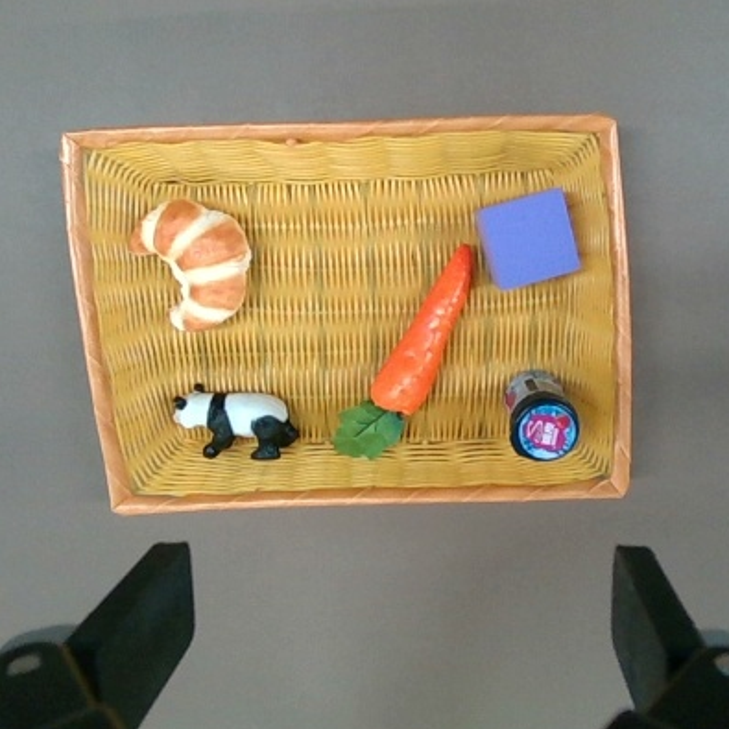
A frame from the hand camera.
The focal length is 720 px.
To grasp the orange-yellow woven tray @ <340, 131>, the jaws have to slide left.
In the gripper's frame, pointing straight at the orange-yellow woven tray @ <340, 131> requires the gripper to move up.
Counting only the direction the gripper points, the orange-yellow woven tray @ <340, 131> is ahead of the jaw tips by 13.9 in.
